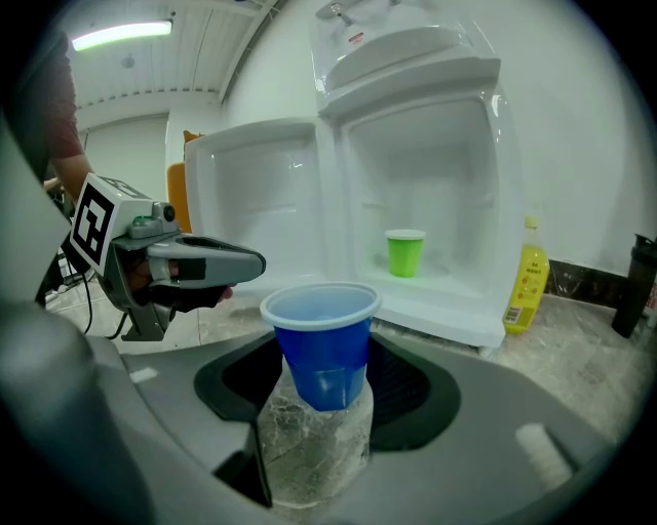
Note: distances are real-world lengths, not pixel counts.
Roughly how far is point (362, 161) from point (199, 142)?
0.342m

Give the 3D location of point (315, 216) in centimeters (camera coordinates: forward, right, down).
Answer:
(30.5, -2.1, -8.3)

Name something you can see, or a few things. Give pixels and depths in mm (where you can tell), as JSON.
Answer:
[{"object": "green cup", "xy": [404, 253], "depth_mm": 256}, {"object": "blue cup", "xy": [321, 344]}, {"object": "yellow bottle", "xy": [529, 278]}]

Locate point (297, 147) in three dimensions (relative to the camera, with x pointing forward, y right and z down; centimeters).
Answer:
(27.7, -6.0, -22.8)

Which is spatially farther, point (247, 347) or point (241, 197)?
point (241, 197)

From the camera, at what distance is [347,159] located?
0.859 ft

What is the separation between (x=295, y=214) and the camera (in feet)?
1.018

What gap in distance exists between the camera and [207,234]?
27.4 centimetres

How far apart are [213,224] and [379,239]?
377mm

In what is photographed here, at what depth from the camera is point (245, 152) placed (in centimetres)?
26.6

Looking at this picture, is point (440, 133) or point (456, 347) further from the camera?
point (440, 133)

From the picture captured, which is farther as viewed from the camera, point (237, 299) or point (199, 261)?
point (237, 299)

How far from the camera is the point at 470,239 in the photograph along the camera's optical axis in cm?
26.6

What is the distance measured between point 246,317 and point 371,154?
0.465m

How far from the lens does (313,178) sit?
11.23 inches

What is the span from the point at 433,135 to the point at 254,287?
517 mm

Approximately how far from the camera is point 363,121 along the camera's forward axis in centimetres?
22.5

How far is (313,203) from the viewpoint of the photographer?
30.0 centimetres
